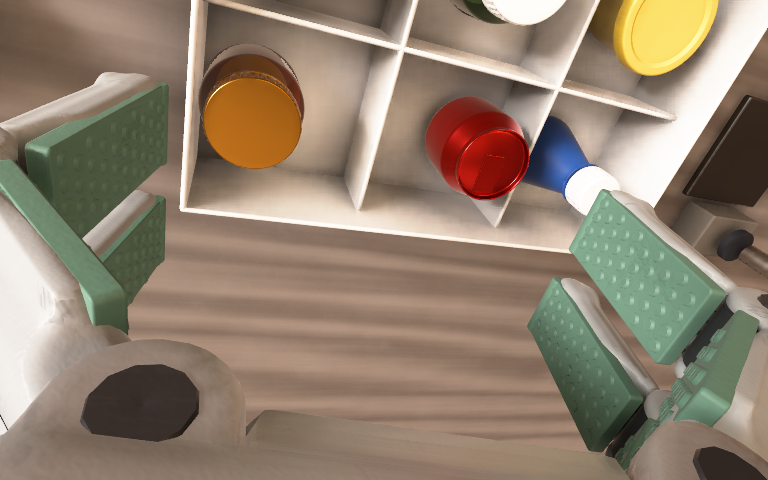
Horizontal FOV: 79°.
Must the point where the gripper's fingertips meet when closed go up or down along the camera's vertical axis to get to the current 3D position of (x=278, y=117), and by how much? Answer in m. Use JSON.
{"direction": "up", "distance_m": 0.056}

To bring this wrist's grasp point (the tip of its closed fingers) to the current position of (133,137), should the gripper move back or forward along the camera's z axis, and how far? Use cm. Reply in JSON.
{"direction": "back", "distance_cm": 3.4}

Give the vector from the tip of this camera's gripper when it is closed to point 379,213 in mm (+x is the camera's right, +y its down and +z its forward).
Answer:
(-1, -12, 163)

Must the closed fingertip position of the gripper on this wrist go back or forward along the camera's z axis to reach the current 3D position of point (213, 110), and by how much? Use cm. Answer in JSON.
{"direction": "forward", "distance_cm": 9.2}

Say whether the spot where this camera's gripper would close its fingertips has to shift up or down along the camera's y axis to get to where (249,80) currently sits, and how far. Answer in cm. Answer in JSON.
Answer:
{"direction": "up", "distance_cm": 7.1}

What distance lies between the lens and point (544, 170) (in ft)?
1.021

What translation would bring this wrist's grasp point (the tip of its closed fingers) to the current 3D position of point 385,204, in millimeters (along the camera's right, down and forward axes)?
(3, -19, 176)

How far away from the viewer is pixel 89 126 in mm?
79

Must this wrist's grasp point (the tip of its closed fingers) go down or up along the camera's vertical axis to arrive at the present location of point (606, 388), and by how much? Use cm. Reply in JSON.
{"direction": "down", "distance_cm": 4.0}

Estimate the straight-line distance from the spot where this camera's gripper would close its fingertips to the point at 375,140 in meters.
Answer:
0.145

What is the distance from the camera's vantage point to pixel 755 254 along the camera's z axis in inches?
15.29

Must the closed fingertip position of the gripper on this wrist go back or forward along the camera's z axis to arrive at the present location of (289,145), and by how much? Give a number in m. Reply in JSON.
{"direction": "forward", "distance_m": 0.111}

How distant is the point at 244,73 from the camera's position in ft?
0.732

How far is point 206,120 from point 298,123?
0.144ft

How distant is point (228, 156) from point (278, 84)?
0.045 meters

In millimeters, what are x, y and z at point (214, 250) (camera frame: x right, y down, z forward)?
(-122, 8, 335)

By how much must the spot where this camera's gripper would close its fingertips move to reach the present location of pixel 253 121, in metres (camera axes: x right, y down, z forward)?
(-0.063, -0.054, 0.100)

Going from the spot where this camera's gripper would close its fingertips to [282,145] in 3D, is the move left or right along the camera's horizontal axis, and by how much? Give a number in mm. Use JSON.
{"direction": "left", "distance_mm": 50}

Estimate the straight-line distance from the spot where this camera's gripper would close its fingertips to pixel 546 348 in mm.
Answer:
62

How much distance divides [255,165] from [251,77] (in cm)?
4.5
